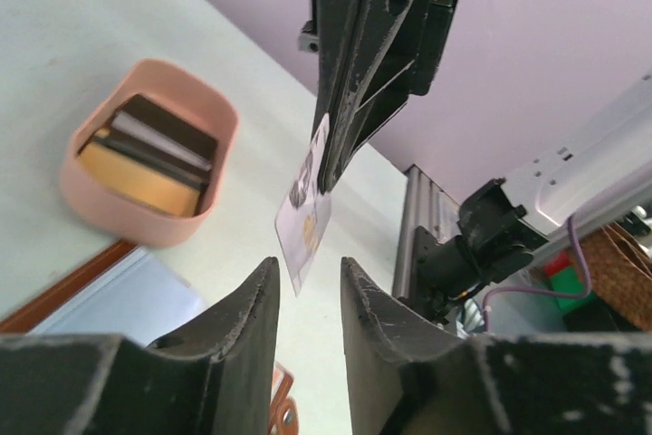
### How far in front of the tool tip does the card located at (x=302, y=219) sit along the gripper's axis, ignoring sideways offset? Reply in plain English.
Counting only the direction the gripper points, the card located at (x=302, y=219) is ahead of the jaw tips by 0.021 m.

